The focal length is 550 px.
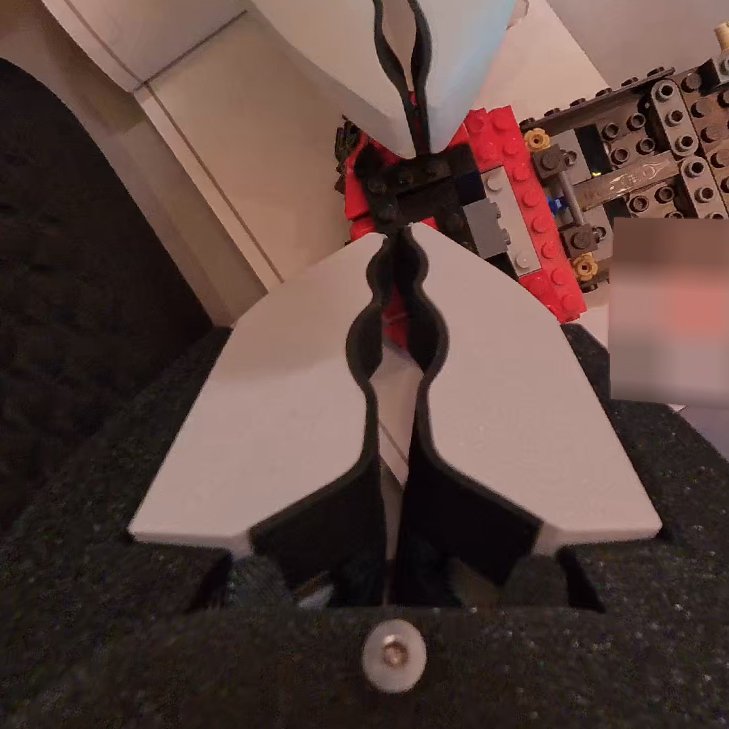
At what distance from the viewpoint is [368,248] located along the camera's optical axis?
0.114 meters

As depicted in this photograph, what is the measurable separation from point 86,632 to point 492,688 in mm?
40

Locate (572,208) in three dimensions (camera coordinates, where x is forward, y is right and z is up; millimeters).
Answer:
(149, 60, 46)

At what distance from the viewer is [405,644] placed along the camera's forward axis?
5.7 centimetres

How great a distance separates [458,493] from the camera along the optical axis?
7.1 cm

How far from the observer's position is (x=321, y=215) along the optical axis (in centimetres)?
17.5

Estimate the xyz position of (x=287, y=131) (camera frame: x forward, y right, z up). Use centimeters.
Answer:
(17.2, -2.5, 7.8)

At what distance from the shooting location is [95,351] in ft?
0.565

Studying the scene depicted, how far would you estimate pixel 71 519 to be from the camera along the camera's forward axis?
7.2cm

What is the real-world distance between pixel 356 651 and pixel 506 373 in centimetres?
4.5

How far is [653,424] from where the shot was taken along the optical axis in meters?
0.077

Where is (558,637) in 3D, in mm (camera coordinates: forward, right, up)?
(54, 18, -25)

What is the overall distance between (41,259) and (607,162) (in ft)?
0.574

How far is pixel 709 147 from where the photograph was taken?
14.7 centimetres

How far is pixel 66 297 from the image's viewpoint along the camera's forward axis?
171 millimetres
